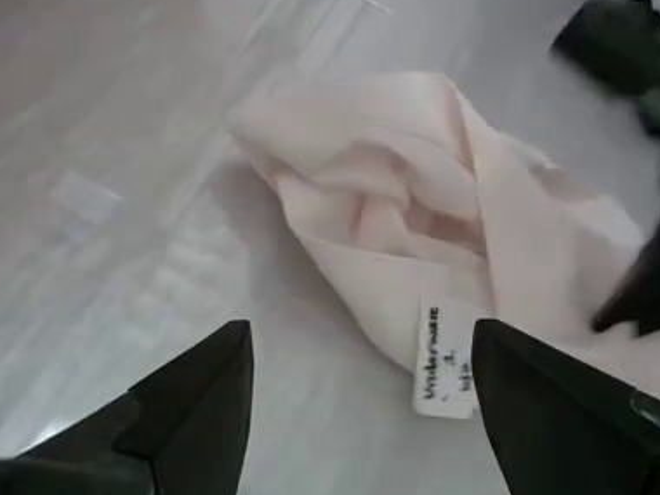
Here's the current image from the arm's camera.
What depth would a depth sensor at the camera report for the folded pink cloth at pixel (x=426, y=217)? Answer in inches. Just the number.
11.0
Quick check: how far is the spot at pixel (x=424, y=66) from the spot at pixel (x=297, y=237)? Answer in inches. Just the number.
7.0
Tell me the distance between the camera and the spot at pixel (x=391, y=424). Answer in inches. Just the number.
9.1
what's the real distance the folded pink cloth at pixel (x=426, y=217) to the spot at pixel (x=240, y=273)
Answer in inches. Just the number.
3.8
